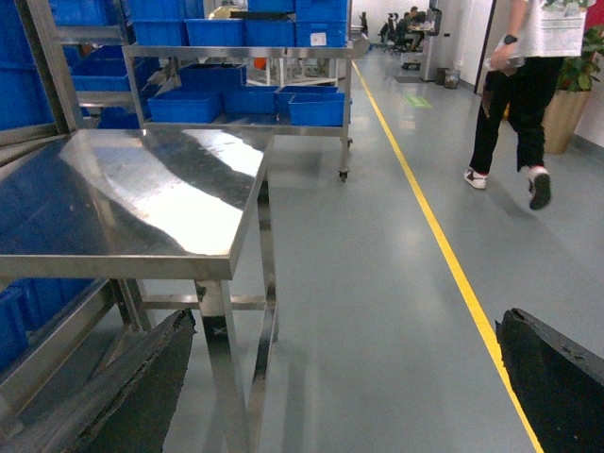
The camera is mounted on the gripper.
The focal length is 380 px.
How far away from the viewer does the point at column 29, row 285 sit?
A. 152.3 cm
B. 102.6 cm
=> B.
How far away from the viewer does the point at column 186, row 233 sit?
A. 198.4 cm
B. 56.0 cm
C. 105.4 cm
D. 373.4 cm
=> B.
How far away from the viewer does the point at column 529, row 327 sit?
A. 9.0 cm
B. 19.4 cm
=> A.
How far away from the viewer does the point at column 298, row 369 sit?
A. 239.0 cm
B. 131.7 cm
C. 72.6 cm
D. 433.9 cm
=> B.
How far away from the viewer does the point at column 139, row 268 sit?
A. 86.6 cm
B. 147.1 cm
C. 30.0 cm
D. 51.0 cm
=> D.
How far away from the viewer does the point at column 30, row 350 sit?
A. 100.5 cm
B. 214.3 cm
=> A.
